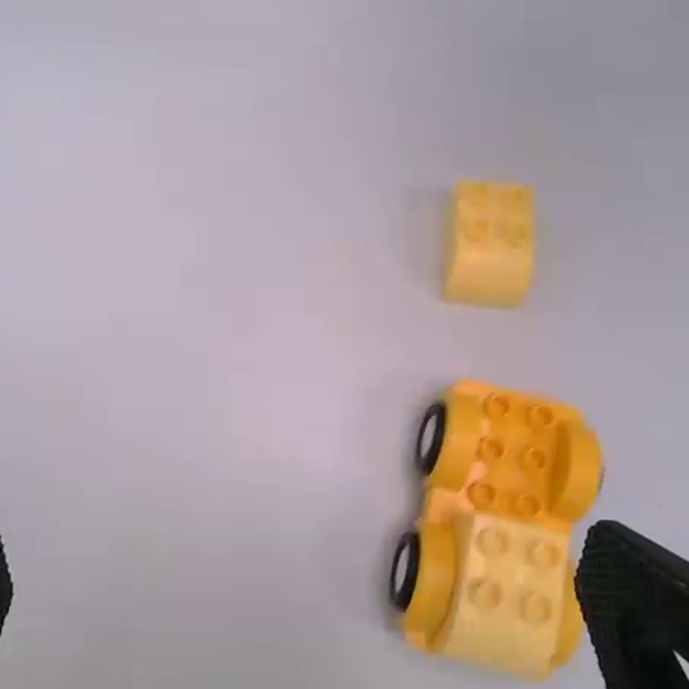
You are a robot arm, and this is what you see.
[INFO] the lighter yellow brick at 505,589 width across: 33mm
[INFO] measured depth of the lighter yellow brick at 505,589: 185mm
